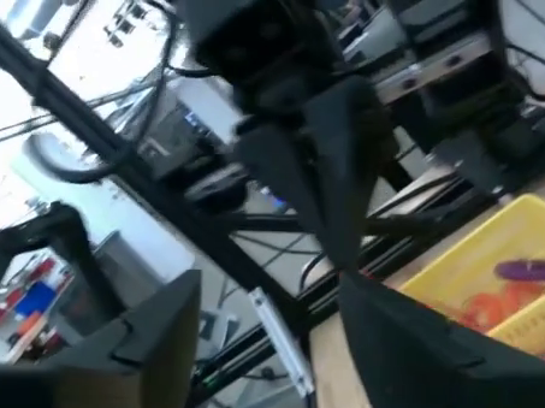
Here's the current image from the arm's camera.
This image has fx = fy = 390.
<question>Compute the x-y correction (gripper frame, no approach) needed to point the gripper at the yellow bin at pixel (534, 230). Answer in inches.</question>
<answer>11.0 in right, 3.4 in down.</answer>
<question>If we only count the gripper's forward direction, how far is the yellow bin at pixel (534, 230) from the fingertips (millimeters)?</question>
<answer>252 mm.</answer>
